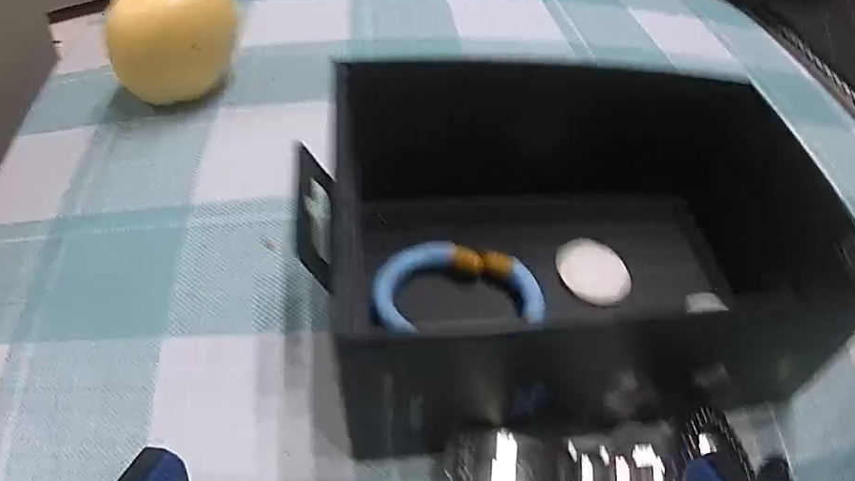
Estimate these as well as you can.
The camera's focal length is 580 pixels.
> Splitting the photo down the middle, which half would be safe to throw away if the white disc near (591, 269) is needed, left or right?
A) right B) left
B)
> Sweeping your eyes across the image from right to left, which do you reach first, the yellow apple or the white disc?
A) the yellow apple B) the white disc
B)
> If the length of the black box near (679, 172) is found by multiplying the length of the white disc by some factor, would a factor smaller than 1 be wrong?
A) yes B) no
A)
> Would the black box near (679, 172) overhang the gripper less than the white disc does?
A) no B) yes
A)
> If you cut the picture in two and binned the half without the part of the black box near (679, 172), which half, right or left, did you bin?
A) left B) right
A)
